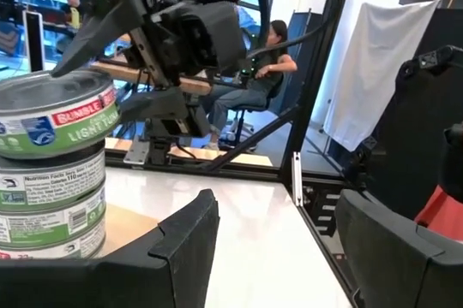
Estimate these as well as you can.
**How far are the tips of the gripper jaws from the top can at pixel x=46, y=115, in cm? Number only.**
15.4

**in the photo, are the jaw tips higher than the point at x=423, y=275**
yes

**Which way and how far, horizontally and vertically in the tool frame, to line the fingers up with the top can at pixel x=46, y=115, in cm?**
left 13.5, up 2.1

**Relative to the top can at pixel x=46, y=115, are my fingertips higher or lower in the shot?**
lower

